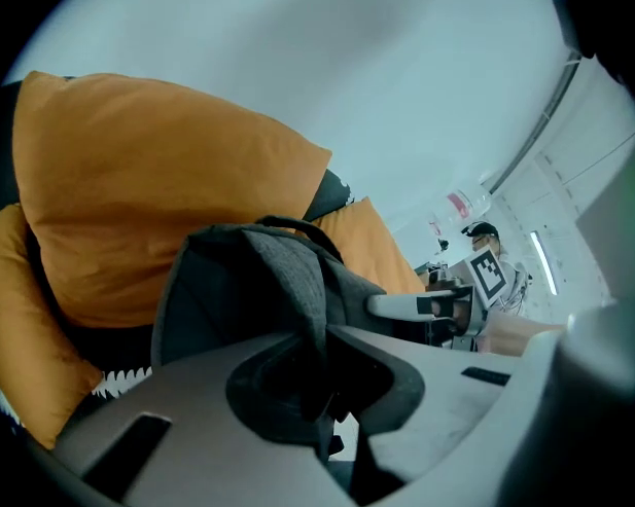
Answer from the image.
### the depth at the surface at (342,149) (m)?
0.417

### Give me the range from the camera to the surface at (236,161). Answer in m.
0.177

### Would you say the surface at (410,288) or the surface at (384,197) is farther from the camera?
surface at (384,197)

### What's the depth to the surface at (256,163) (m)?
0.200

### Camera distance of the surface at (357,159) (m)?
0.477

